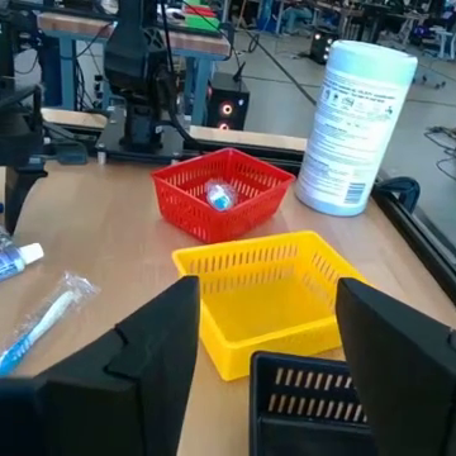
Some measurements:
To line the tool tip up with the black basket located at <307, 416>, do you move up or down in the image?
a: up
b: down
b: down
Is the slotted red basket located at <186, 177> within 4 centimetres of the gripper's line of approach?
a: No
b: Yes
a: No
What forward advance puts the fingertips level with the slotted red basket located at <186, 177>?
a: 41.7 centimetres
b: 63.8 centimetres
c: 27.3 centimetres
a: 41.7 centimetres
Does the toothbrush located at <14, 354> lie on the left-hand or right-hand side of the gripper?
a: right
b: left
b: left
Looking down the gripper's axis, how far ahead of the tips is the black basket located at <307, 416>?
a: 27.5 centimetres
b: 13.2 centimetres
b: 13.2 centimetres
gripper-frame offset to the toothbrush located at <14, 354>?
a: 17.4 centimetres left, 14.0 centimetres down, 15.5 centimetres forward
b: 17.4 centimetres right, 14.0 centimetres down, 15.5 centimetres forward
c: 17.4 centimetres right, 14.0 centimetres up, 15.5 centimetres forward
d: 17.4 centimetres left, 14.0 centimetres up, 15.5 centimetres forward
a: 17.4 centimetres left, 14.0 centimetres down, 15.5 centimetres forward
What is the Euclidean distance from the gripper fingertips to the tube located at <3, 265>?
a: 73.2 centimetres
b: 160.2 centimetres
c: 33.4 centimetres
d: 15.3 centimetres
c: 33.4 centimetres
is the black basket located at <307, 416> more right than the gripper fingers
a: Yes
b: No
a: Yes
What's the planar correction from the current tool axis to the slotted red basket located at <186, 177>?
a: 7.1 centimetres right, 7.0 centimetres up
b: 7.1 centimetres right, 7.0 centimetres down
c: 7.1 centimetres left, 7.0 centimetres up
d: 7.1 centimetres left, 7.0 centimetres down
d: 7.1 centimetres left, 7.0 centimetres down
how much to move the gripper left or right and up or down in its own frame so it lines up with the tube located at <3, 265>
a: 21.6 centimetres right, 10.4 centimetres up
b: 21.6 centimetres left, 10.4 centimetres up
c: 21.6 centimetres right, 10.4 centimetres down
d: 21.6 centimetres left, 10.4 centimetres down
d: 21.6 centimetres left, 10.4 centimetres down
